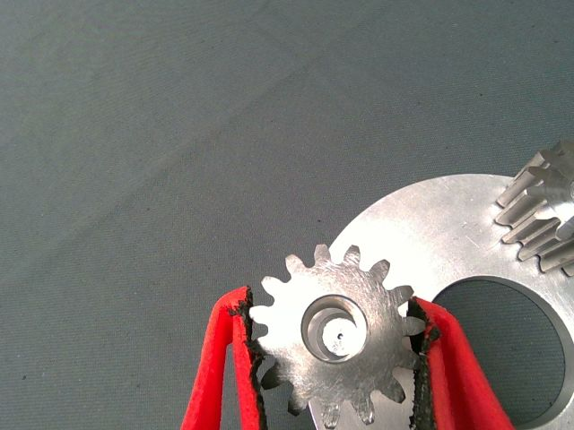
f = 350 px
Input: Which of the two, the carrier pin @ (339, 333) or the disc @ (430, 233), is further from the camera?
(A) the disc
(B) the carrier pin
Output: (A)
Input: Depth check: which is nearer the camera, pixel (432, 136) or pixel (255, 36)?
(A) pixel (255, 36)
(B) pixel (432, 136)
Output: (B)
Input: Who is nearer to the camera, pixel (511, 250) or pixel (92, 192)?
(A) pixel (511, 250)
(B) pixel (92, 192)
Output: (A)
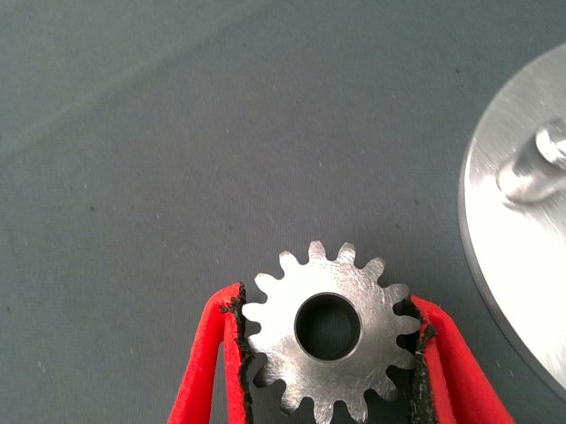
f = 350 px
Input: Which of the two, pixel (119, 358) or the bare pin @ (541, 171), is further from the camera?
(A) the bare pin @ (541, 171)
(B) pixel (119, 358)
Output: (B)
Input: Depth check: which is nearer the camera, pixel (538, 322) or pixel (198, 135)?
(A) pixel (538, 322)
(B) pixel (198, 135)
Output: (A)
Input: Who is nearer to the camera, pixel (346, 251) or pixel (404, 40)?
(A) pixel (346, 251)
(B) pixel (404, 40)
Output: (A)
